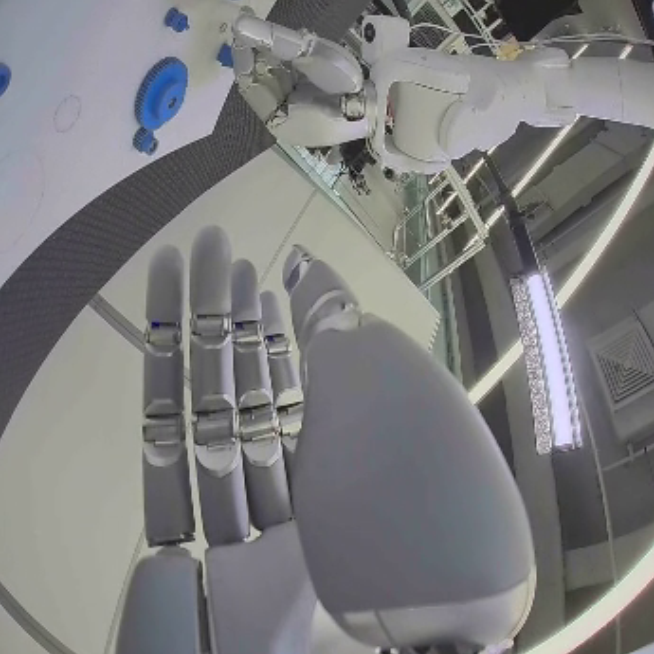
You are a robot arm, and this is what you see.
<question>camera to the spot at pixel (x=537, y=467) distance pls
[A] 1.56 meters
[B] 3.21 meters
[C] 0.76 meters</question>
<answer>A</answer>
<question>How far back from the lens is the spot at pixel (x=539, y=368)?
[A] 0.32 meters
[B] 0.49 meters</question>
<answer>B</answer>
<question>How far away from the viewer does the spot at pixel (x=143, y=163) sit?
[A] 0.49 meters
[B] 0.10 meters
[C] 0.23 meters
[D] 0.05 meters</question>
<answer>C</answer>
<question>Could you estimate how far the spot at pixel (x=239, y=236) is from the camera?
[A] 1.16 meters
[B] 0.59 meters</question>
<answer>A</answer>
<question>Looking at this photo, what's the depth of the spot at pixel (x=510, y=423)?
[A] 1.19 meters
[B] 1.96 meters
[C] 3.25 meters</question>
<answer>B</answer>
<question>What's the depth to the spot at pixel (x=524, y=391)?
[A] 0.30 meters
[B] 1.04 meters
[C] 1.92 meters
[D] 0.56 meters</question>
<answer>C</answer>
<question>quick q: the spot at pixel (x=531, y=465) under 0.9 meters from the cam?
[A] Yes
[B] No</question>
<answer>B</answer>
